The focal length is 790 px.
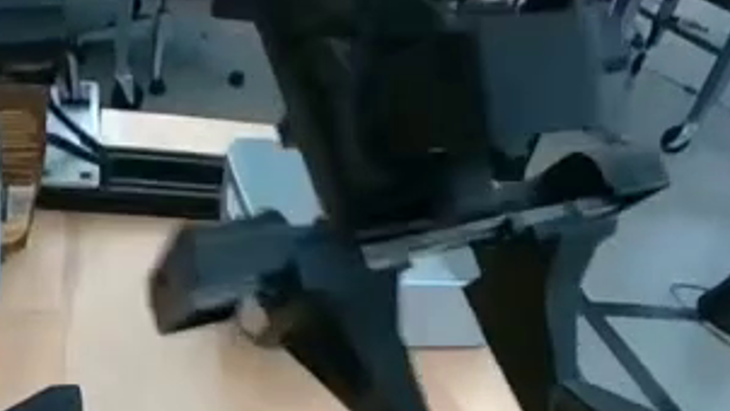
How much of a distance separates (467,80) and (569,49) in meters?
0.028

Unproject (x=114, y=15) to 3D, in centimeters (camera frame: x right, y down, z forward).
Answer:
(-91.0, -68.9, 279.8)

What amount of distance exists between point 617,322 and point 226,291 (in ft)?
7.411

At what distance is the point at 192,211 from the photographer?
0.586 m

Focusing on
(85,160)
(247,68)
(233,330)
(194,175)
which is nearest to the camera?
(233,330)

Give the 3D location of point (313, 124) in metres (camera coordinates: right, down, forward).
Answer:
(-0.018, -0.025, 0.253)

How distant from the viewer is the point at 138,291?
0.495 m

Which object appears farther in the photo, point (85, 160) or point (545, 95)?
point (85, 160)

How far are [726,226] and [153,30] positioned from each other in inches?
89.41

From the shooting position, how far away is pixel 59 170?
55.7cm

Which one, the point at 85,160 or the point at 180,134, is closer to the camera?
the point at 85,160

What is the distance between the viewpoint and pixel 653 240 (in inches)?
112.88

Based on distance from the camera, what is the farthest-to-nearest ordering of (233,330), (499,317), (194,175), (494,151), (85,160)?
1. (194,175)
2. (85,160)
3. (233,330)
4. (499,317)
5. (494,151)

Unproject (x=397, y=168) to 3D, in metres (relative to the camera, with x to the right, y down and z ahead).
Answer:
(0.009, -0.011, 0.244)

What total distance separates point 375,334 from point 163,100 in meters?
2.740

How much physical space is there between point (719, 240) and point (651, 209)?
24.8cm

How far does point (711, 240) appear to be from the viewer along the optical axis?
9.811 feet

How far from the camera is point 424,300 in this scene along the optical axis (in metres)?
0.497

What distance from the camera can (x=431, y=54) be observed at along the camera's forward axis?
0.741 ft

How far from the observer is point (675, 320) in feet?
7.935

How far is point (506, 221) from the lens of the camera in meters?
0.273

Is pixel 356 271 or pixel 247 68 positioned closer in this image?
pixel 356 271

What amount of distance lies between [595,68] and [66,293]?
36.2 cm
